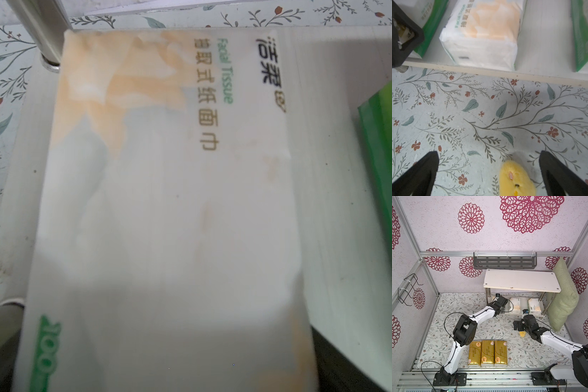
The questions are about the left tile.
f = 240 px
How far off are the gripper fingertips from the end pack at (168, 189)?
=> approx 5.3 cm
